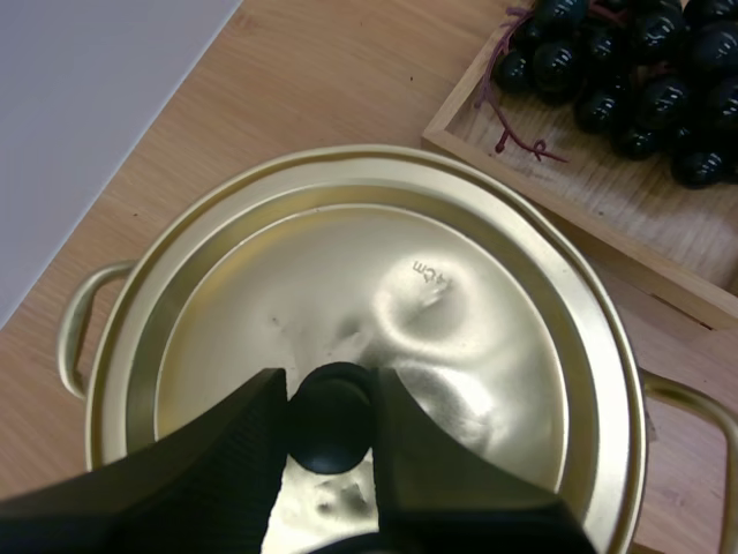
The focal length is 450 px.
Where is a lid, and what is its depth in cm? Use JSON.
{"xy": [370, 256], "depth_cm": 14.4}
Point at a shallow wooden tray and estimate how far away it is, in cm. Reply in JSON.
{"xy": [664, 237], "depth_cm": 20.5}
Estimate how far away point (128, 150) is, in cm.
25.8
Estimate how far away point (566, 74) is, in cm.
18.9
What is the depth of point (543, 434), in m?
0.133
